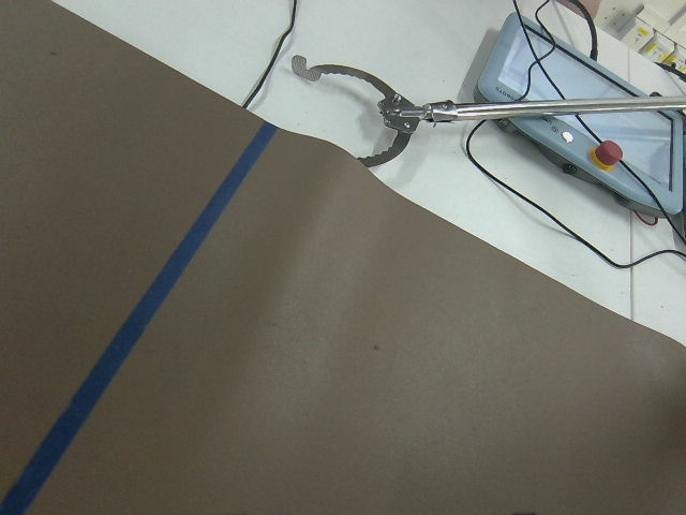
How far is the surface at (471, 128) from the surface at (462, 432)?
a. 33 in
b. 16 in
b. 16 in
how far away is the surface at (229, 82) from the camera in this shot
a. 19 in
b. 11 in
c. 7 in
a. 19 in
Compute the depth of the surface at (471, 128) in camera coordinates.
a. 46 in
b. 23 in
b. 23 in
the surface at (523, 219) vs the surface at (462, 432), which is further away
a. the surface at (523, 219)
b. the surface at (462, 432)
a. the surface at (523, 219)
